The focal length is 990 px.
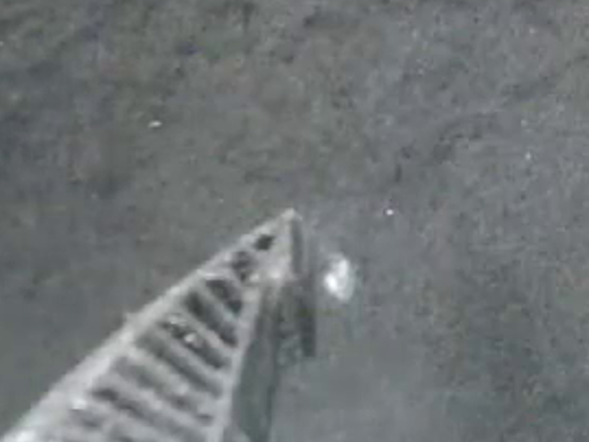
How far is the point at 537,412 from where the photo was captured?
162 millimetres

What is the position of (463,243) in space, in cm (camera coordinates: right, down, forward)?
(2.8, 0.4, 16.8)

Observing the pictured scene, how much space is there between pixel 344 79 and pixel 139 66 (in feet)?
0.118

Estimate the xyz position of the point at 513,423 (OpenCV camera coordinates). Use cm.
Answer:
(3.5, 3.3, 16.2)

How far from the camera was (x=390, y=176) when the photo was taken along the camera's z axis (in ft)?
0.559

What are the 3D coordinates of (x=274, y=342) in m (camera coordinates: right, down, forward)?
(-0.002, 0.014, 0.120)

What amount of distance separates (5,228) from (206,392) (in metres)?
0.081

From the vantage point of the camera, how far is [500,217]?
168 millimetres

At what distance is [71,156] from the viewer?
0.569ft

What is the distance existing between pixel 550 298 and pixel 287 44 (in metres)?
0.063

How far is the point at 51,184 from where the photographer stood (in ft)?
0.566

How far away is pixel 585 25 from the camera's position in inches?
6.87

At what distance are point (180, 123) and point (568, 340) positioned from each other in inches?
2.96

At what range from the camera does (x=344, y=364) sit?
16.5cm

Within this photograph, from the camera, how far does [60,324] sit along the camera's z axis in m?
0.168

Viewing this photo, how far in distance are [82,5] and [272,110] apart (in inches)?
1.53

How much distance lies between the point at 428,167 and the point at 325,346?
0.035 meters

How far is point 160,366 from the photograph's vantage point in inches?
4.08
